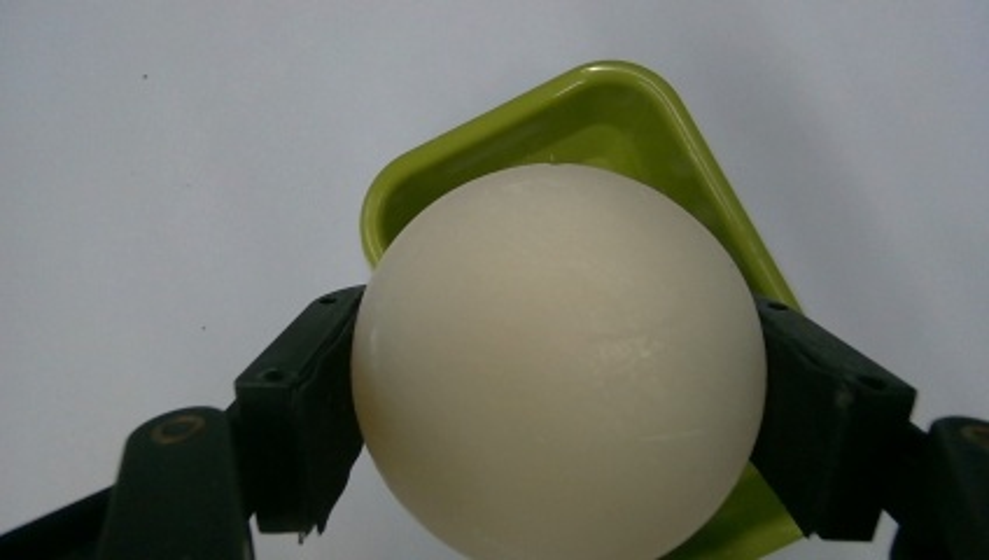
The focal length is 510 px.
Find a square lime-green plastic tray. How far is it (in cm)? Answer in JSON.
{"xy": [602, 117], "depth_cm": 14.4}
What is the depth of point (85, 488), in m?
0.170
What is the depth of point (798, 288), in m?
0.156
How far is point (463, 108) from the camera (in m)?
0.173
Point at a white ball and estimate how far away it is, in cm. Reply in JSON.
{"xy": [560, 360], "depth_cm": 6.9}
